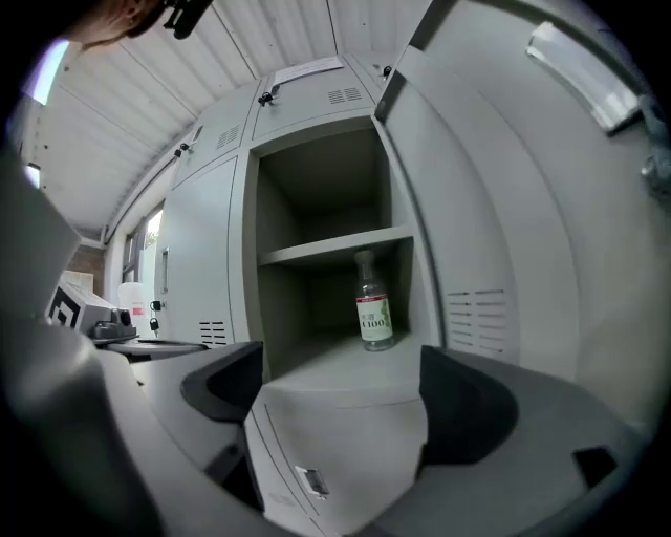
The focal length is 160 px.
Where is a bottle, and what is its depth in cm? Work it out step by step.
Pixel: (371, 294)
Opposite edges: (357, 302), (387, 298)
Apparent size = sqrt((387 - 357)^2 + (302 - 298)^2) = 30 px
Physical size: about 5.9 cm
Distance = focal length * physical size / apparent size = 160 * 5.9 / 30 = 31.5 cm
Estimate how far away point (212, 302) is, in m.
0.216
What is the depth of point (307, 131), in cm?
24.0
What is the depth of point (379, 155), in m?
0.310
